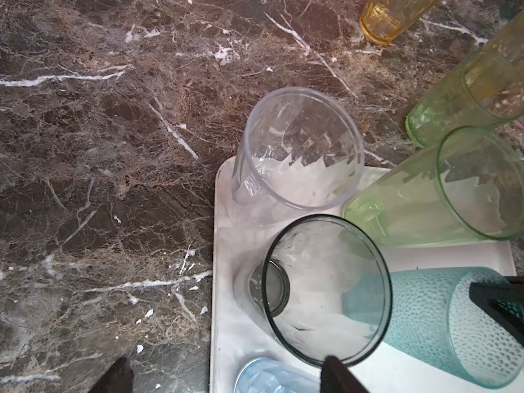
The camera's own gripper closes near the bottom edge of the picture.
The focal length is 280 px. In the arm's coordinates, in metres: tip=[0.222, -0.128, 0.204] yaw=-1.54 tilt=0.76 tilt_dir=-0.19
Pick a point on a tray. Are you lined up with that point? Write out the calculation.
Tray: pixel (435, 385)
Going straight down, the gripper lands at: (185, 322)
Offset right in the image: about 0.277 m
Offset up in the image: about -0.068 m
Image right, in the arm's axes = (cos(yaw), sin(yaw)) = (cos(-1.54), sin(-1.54)) = (0.031, -1.000)
Image up, in the arm's axes = (-sin(yaw), cos(yaw)) = (1.000, 0.031)
Move = offset right * image right + offset up * image up = 0.277 * (0.031, -1.000) + (-0.068) * (1.000, 0.031) = (-0.059, -0.279) m
New position = tip + move = (0.222, -0.128) + (-0.059, -0.279) = (0.163, -0.407) m
Distance to move = sqrt((-0.059)^2 + (-0.279)^2) = 0.285 m
Lined up (within 0.02 m)? 0.285 >= 0.02, so no
